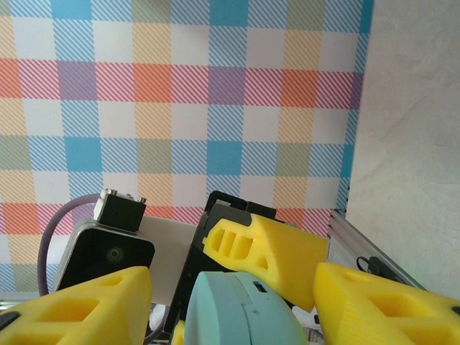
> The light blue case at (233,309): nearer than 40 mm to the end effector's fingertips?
Yes
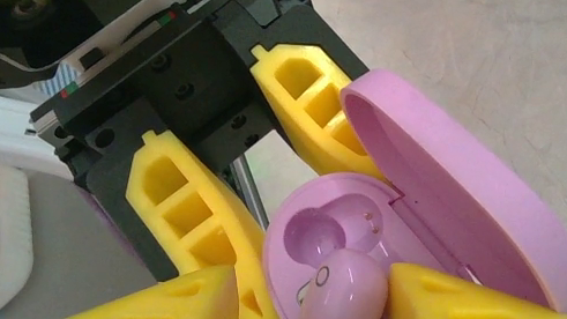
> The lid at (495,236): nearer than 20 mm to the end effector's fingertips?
No
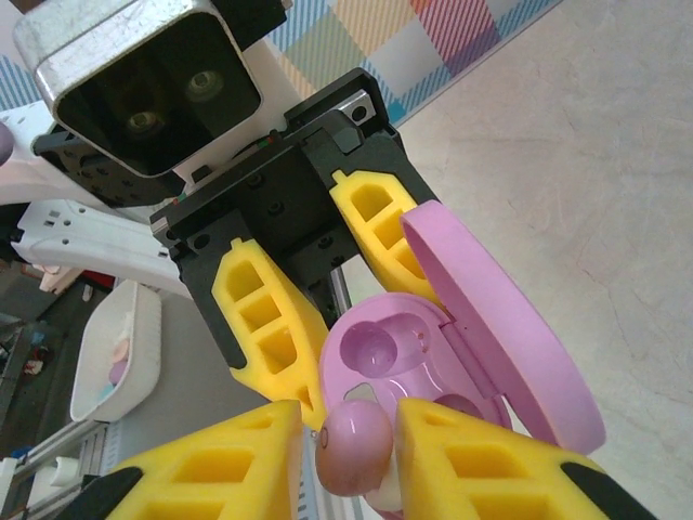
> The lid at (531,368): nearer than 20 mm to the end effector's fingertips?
No
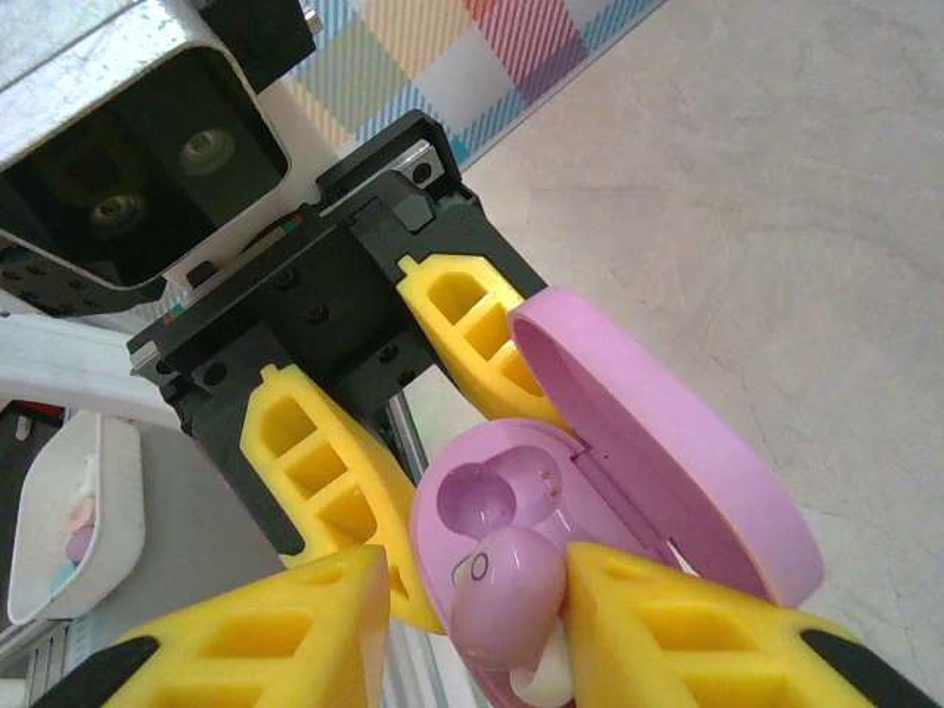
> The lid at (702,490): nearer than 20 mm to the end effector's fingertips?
No
